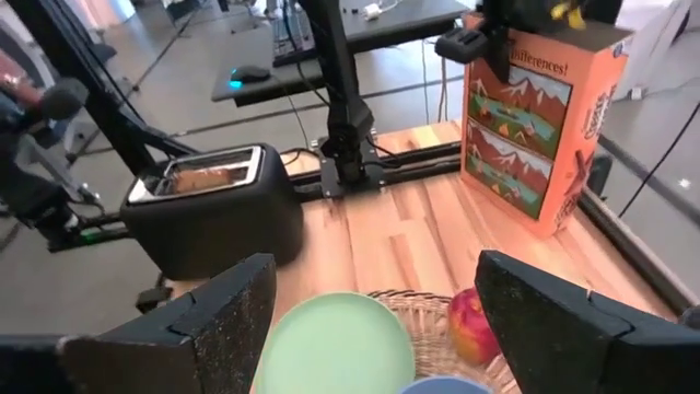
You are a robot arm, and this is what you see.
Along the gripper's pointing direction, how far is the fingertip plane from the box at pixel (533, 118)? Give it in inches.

Around 14.9 in

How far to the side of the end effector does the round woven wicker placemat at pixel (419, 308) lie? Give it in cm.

9.2 cm to the right

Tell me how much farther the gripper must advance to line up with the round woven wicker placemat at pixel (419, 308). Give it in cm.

Around 32.2 cm

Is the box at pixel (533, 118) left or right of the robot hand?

Right

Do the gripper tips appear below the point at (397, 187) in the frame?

Yes

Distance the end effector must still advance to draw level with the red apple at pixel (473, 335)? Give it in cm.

Around 21.9 cm

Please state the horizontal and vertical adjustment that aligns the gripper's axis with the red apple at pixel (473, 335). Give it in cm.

13.0 cm to the right, then 22.6 cm down

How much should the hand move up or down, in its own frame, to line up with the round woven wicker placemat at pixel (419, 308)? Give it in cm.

26.8 cm down

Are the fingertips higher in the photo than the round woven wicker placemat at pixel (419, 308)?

Yes

